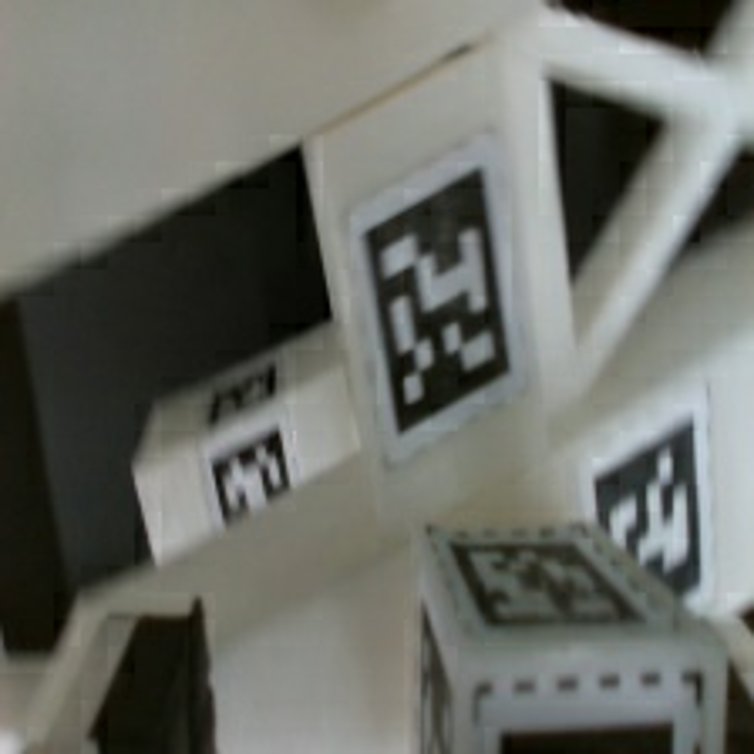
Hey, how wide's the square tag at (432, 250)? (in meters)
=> 0.026m
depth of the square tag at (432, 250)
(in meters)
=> 0.094m
